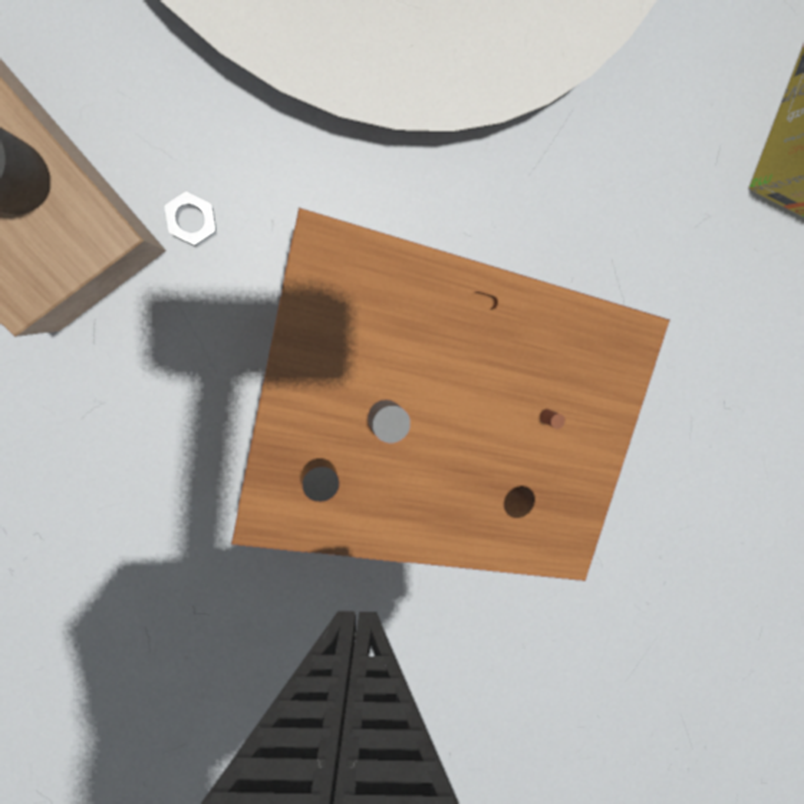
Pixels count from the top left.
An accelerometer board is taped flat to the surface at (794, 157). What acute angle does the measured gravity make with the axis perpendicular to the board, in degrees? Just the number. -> 90
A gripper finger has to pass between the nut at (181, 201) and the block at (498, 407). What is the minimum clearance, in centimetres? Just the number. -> 2.3
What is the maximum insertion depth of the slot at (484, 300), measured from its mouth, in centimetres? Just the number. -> 0.4
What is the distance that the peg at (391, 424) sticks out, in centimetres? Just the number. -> 0.9
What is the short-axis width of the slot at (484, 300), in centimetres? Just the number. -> 0.4
